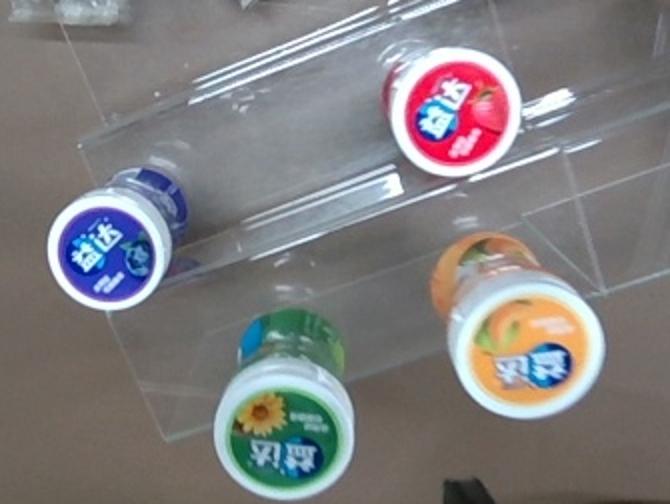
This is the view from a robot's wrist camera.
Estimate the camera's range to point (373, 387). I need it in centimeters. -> Around 54.8cm.
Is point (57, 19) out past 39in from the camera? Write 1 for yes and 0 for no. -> 0
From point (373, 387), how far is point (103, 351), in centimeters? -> About 19.2cm, straight-line.
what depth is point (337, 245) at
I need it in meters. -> About 0.516m.
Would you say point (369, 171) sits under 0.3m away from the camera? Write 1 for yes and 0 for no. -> 0
